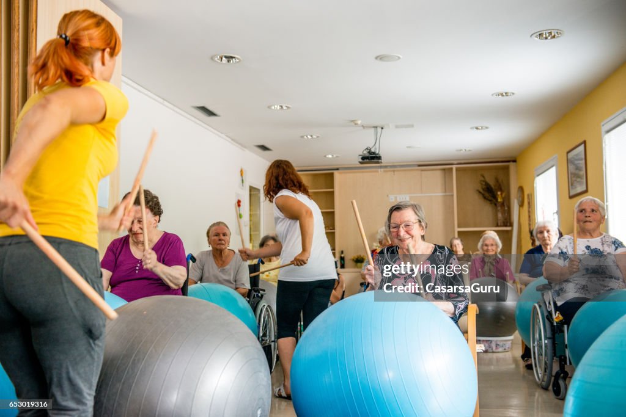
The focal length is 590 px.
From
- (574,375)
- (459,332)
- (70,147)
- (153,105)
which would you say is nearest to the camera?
(70,147)

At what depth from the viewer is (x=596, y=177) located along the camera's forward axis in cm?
585

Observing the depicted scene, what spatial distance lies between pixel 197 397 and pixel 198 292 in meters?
2.08

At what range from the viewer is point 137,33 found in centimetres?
436

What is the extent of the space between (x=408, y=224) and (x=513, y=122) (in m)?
5.07

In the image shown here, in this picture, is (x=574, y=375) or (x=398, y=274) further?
(x=398, y=274)

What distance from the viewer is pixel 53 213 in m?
1.21

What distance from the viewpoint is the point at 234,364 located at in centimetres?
183

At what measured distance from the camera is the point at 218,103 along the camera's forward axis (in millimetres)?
6262

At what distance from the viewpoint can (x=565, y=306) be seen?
3.77 meters

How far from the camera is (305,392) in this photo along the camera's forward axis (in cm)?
225

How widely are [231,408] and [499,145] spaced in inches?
310

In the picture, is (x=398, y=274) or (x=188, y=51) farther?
(x=188, y=51)

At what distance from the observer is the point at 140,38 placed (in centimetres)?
445

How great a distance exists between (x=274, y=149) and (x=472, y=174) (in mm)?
3770

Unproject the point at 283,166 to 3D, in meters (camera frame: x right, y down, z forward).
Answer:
(-0.17, -0.24, 3.36)

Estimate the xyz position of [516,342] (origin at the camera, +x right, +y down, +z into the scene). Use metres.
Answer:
(2.14, 1.42, 6.17)

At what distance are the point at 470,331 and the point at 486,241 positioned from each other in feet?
12.7

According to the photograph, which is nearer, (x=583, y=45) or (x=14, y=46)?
(x=14, y=46)

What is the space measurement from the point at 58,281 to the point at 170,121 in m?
5.34

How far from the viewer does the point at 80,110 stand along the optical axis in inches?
46.9

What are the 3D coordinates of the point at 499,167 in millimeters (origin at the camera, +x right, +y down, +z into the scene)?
(3274, -718, 10273)

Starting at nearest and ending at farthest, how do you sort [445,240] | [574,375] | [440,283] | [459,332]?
[574,375], [459,332], [440,283], [445,240]
